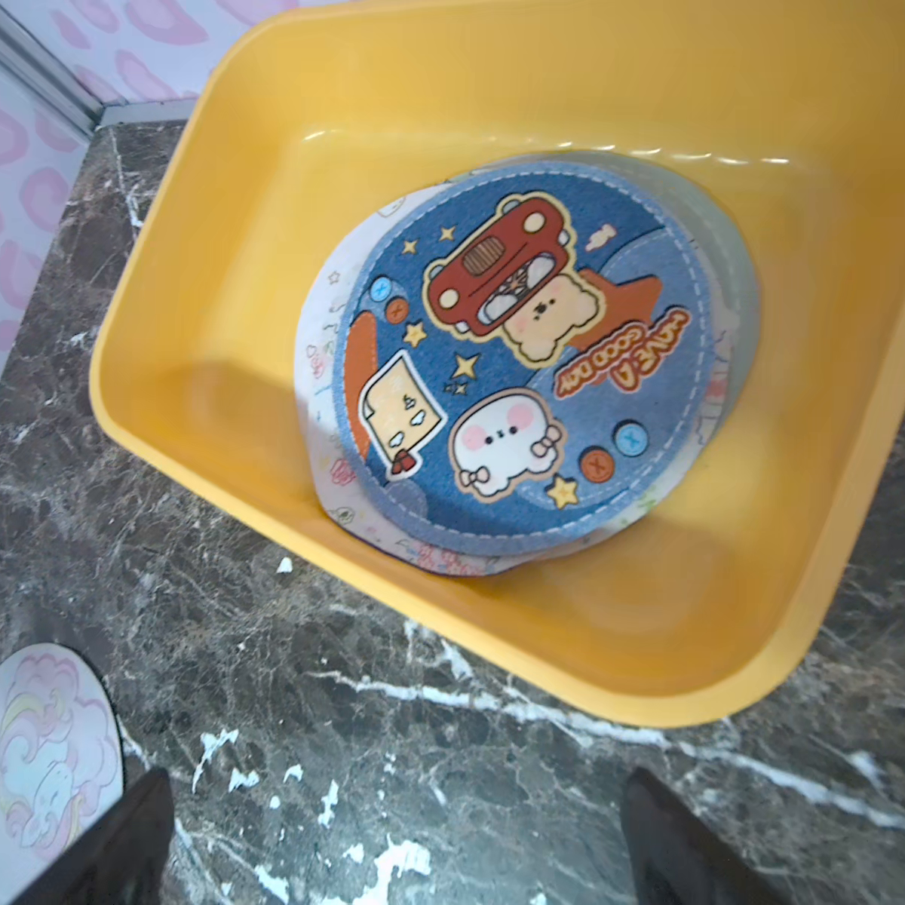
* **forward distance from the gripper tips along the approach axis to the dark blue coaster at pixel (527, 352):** 16.9 cm
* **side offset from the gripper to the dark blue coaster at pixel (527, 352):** right: 5.7 cm
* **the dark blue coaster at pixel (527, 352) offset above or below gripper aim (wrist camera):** up: 2.2 cm
